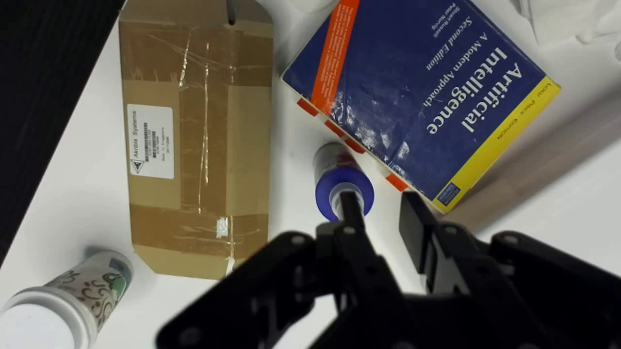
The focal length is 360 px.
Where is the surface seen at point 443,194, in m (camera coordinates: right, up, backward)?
(0.151, -0.022, -0.414)

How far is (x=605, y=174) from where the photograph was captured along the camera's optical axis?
33.0 centimetres

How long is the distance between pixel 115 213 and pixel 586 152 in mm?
524

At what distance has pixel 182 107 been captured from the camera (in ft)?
1.168

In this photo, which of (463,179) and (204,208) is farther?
(463,179)

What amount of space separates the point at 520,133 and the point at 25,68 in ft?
4.661

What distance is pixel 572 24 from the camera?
0.397 m

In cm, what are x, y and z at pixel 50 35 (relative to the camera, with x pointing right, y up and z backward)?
(-83.8, 44.8, -113.6)

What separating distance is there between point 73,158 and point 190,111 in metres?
0.182

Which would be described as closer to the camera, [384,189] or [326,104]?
[326,104]

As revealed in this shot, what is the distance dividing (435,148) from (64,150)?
1.417ft

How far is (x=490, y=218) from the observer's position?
1.163 feet

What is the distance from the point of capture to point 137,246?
0.402 metres

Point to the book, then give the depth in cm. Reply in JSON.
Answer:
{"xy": [413, 82], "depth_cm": 37.9}

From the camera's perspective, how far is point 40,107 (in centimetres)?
118.2

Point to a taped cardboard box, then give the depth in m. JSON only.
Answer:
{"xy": [199, 145], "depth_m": 0.362}

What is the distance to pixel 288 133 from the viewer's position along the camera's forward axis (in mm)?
417

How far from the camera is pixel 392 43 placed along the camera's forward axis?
0.368m

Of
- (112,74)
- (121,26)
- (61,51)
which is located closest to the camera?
(121,26)
